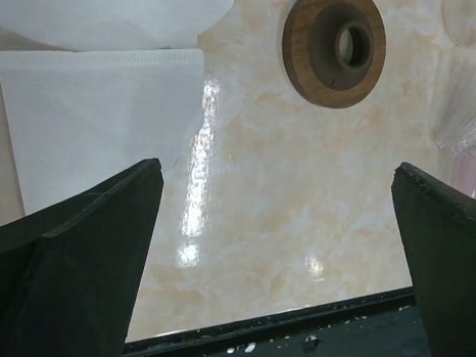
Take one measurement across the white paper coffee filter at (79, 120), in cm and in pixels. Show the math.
Real size ≈ 11.2 cm
Opposite edges: (10, 133), (201, 98)
Apparent size = √((201 − 10)² + (133 − 98)²) = 194 px
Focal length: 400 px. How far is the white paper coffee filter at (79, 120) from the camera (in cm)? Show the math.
Distance from the camera = focal length × real size / apparent size = 400 × 11.2 / 194 = 23.1 cm
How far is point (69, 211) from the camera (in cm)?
9.5
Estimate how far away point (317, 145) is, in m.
0.335
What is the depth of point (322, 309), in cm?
36.3
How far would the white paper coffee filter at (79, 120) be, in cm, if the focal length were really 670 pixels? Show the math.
Distance from the camera = focal length × real size / apparent size = 670 × 11.2 / 194 = 38.7 cm
